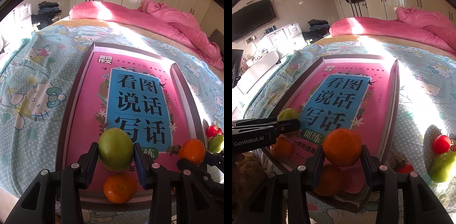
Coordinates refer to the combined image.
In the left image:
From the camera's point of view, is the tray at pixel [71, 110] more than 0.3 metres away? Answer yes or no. No
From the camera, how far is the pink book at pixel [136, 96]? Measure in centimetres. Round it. ~19 centimetres
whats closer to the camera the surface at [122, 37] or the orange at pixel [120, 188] The orange at pixel [120, 188]
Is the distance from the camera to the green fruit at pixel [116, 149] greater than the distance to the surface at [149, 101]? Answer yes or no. No
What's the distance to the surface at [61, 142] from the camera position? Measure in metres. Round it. ~0.11 metres
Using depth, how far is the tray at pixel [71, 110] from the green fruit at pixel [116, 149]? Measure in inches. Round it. ~3 inches
